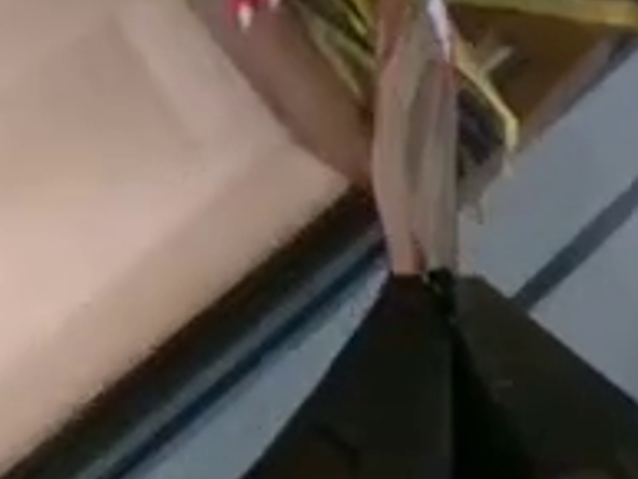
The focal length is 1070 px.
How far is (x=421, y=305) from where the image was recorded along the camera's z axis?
9.7 centimetres

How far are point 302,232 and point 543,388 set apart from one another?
264 mm

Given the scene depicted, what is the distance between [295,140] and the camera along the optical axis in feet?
1.05

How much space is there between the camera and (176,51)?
0.949 ft

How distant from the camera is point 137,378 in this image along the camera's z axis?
33.0 centimetres

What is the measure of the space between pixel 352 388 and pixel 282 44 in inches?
7.37

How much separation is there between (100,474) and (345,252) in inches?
3.88

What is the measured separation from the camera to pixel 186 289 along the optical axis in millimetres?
328

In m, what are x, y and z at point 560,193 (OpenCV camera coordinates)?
(0.415, -0.083, 1.852)

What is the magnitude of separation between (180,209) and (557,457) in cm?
25.3

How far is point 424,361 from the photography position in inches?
3.40

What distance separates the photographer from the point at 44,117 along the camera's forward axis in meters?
0.28

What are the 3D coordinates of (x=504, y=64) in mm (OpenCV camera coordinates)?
(52, -50, 300)

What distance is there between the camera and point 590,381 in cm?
8.2

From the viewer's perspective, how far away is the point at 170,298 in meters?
0.33

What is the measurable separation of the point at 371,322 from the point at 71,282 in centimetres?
22.5

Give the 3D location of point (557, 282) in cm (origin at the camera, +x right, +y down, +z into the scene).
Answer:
(42.9, 7.4, 195.4)
